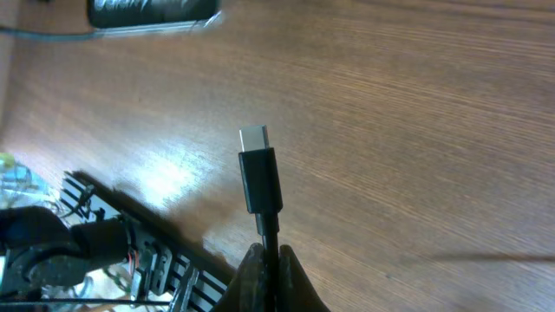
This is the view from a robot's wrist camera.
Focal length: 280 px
Tell me the distance from the viewpoint to the spot at [213, 84]. In centimeters, please. Answer: 35.8
Please compute the straight-line distance between the spot at [538, 188] and the spot at [521, 222]. In centimeters, please. Answer: 2.8
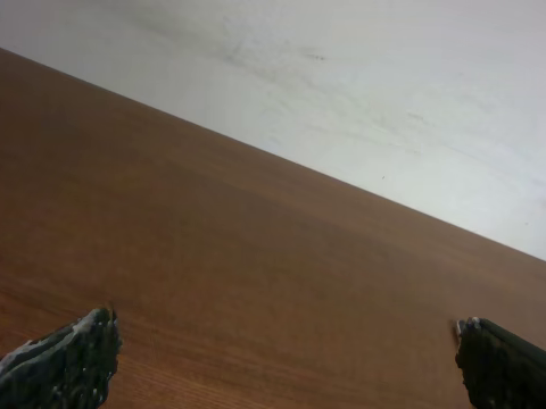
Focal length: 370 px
Tell me the distance from the viewpoint to the spot at [151, 52]. In centimeters, please. Answer: 57.9
Please compute the straight-line distance between the spot at [35, 330] and the spot at [249, 245]. In centimeters, please. Answer: 20.3
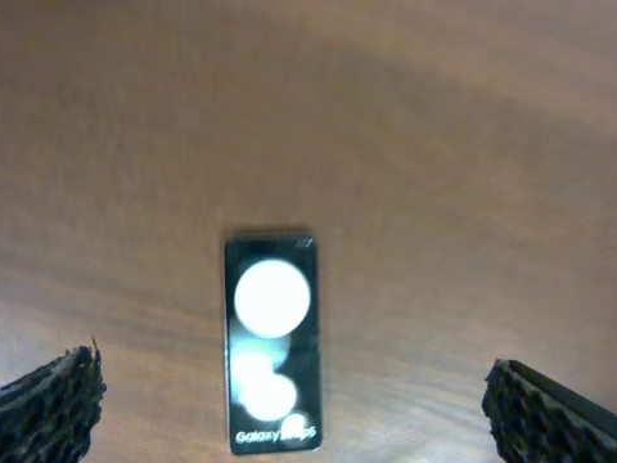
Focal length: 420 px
Tell me the distance from the viewpoint to the spot at [7, 346]. In centimeters, please. Answer: 29.7
Please compute the straight-line distance between the spot at [95, 217] and the spot at [570, 282]. In centimeters, please. Answer: 38.4
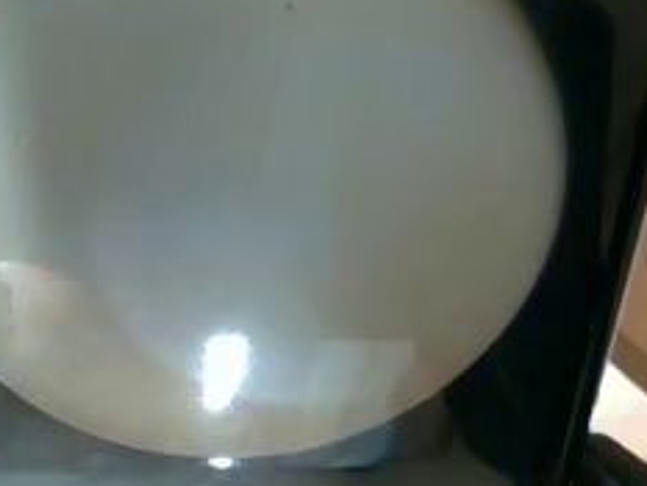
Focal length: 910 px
Tell me the distance from the viewpoint to the spot at [4, 212]. In centimeters, please. Answer: 7.8
Please compute the straight-line distance between the spot at [34, 417] and the spot at [4, 212]. In centimeters, please. Answer: 2.4
